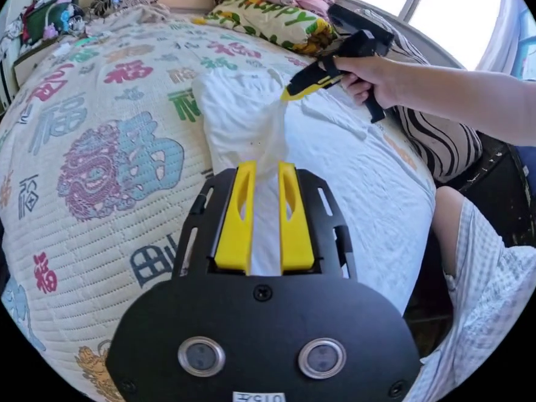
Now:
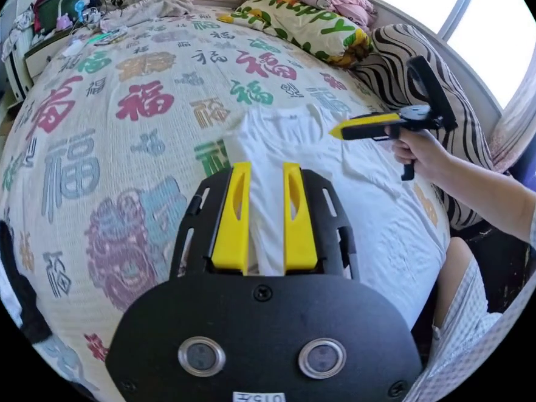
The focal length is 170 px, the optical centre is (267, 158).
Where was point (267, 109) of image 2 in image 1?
[232, 72]
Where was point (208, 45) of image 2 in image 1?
[183, 38]
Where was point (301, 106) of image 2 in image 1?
[262, 70]
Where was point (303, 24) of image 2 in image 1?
[269, 19]
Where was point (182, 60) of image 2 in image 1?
[160, 48]
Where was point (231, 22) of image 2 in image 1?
[204, 23]
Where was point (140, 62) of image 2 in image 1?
[124, 51]
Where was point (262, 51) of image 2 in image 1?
[231, 41]
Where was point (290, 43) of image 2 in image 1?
[258, 37]
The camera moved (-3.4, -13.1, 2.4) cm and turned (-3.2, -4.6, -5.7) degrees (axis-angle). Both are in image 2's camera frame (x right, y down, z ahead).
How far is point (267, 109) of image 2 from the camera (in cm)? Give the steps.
Same point in image 1: (232, 72)
Lens distortion: too large to triangulate
Depth: about 33.7 cm
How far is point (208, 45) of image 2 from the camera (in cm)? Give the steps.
Same point in image 1: (183, 38)
Lens distortion: too large to triangulate
Depth: about 47.0 cm
